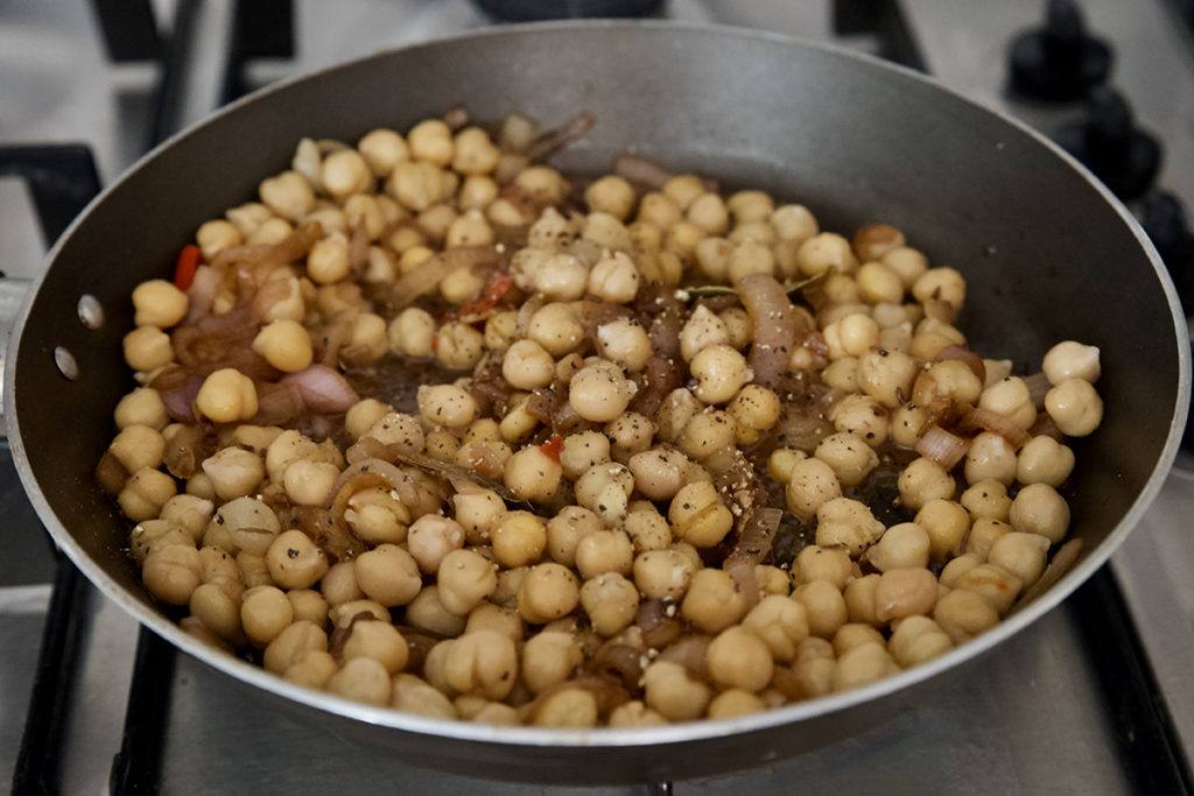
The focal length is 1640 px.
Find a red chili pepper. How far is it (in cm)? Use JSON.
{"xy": [483, 301], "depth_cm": 36.1}
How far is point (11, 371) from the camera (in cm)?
30.1
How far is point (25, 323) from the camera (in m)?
0.308
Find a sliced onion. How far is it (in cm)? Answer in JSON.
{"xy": [767, 326], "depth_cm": 34.8}
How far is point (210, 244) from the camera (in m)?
0.361
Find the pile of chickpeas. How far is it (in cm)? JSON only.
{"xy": [595, 483], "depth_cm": 32.3}
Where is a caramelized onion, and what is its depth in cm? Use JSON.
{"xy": [322, 389], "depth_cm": 34.8}
